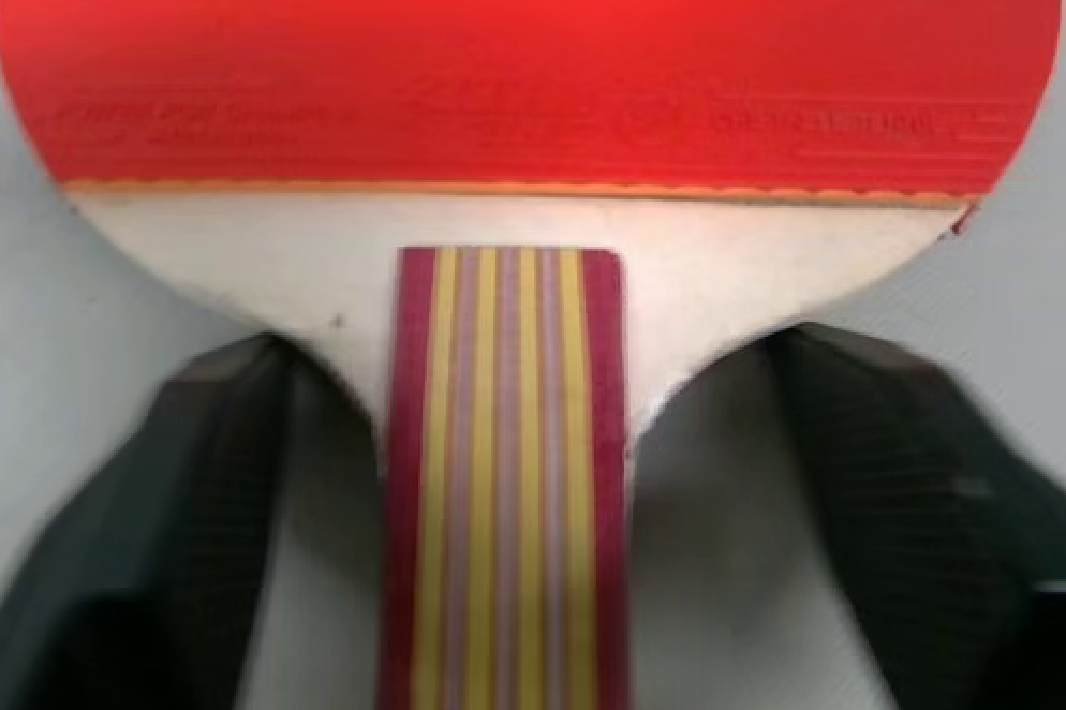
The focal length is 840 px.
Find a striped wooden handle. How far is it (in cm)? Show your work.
Position in the image: (500, 475)
Edges: (387, 520), (627, 520)
Span in the image = 627 - 387 = 240 px
True span ≈ 2.2 cm
Distance = focal length · true span / span in the image = 840 · 2.2 / 240 = 7.7 cm
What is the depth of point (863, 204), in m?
0.09
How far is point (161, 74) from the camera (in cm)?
10.0
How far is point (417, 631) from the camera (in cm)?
7.3
